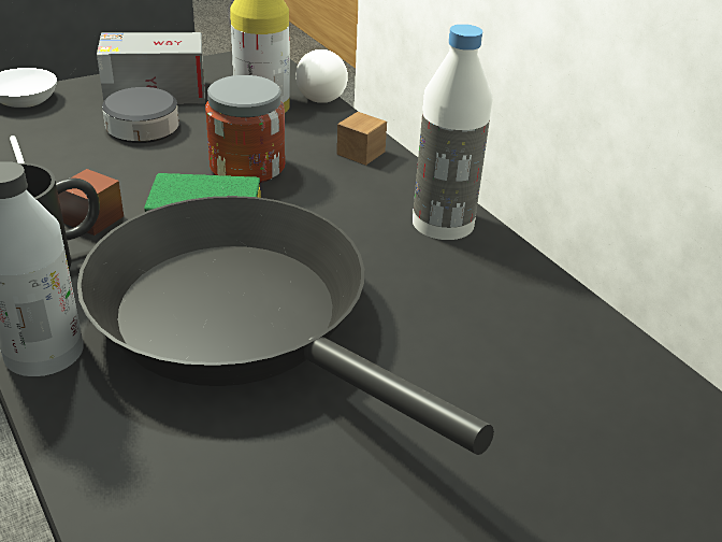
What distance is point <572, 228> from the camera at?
It's 103.5 centimetres away.
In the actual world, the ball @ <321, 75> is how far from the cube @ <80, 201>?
I'd say 36.7 centimetres.
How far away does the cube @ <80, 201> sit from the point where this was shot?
Close to 82.4 centimetres.
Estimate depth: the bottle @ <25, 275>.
62.5 centimetres from the camera.
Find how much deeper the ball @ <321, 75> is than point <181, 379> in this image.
Roughly 38.4 centimetres.
